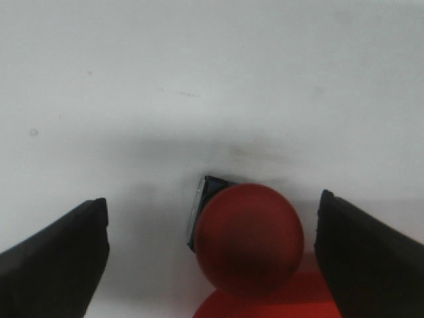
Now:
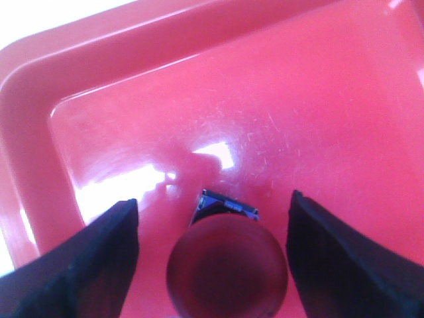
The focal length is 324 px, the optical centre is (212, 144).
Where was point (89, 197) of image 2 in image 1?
out of view
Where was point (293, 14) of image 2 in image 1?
out of view
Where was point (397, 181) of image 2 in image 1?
out of view
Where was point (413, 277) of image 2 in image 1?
on the gripper
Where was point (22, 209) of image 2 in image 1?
out of view
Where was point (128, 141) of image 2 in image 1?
out of view
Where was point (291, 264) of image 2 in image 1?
on the gripper
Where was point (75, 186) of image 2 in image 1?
out of view
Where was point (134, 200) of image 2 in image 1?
on the gripper
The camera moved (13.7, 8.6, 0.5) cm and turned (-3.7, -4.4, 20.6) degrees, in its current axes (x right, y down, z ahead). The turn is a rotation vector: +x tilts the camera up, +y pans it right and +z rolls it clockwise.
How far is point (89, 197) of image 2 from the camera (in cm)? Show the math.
Match in image 1: out of view, so can't triangulate
Depth by eye: about 17.5 cm
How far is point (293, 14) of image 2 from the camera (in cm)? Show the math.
Match in image 1: out of view, so can't triangulate
Depth by eye: about 18.6 cm
